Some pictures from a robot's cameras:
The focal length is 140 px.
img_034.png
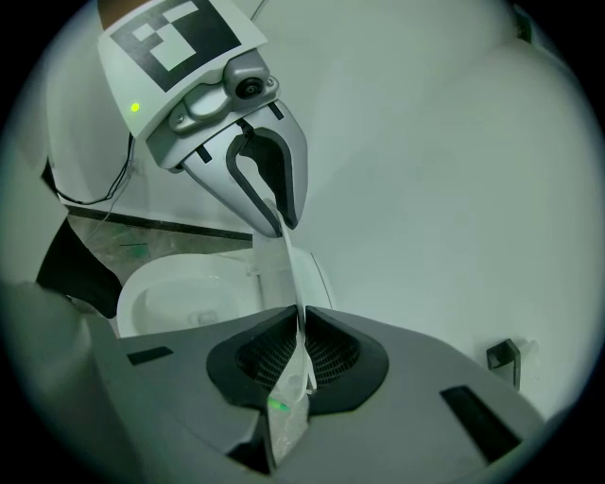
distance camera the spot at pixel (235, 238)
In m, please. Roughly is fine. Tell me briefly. That's 0.92 meters.
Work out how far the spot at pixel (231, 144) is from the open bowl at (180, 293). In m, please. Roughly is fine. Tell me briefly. My estimate is 0.42 meters.
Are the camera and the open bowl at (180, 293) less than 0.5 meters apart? yep
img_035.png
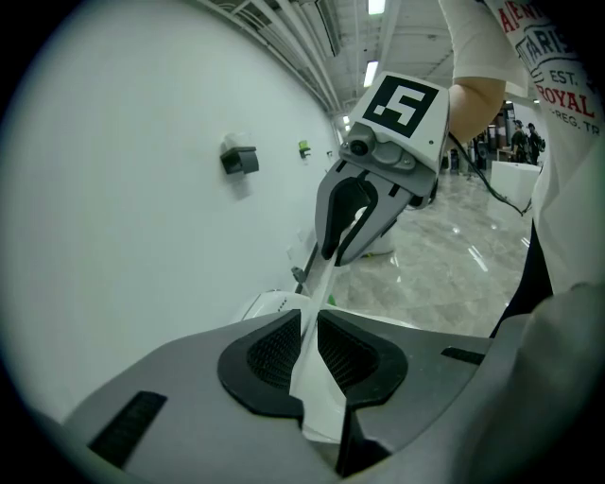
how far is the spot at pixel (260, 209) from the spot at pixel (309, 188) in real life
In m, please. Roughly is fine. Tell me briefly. 0.97 meters or so.
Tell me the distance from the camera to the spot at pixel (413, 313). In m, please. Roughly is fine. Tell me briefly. 0.71 meters, roughly.
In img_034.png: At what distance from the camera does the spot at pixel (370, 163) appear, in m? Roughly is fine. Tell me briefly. Roughly 0.61 meters from the viewpoint.
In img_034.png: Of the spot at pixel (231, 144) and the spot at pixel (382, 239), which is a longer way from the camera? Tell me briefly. It's the spot at pixel (382, 239).
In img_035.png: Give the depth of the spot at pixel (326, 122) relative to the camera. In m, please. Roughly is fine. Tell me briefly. Roughly 3.46 meters.
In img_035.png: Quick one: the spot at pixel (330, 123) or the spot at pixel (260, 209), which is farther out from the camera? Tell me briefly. The spot at pixel (330, 123) is the more distant one.
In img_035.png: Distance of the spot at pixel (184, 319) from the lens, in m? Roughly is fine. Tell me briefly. Roughly 0.37 meters from the viewpoint.
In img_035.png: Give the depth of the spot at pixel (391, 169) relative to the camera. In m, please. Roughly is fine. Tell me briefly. Depth: 0.12 meters.
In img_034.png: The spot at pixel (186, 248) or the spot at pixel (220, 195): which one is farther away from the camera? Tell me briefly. The spot at pixel (186, 248) sits farther back.
